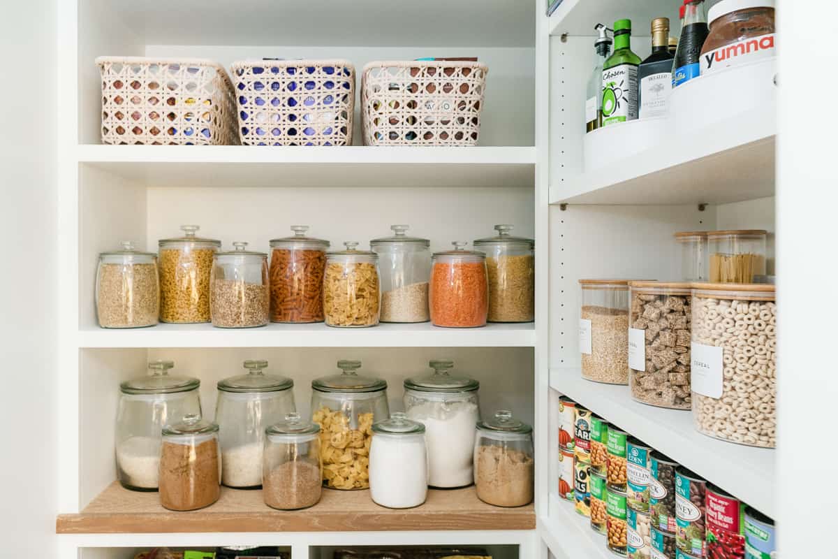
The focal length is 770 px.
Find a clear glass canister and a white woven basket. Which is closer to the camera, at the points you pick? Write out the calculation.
Clear glass canister: at (737, 362), depth ~ 97.2 cm
White woven basket: at (167, 101), depth ~ 146.9 cm
Compare the depths: 97.2 < 146.9
Answer: clear glass canister
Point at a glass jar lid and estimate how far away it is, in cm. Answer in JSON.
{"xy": [159, 381], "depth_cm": 159.4}
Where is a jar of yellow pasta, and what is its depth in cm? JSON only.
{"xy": [348, 423], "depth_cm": 155.7}
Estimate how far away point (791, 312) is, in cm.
77.9
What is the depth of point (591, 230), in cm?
144.0
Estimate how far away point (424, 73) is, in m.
1.457
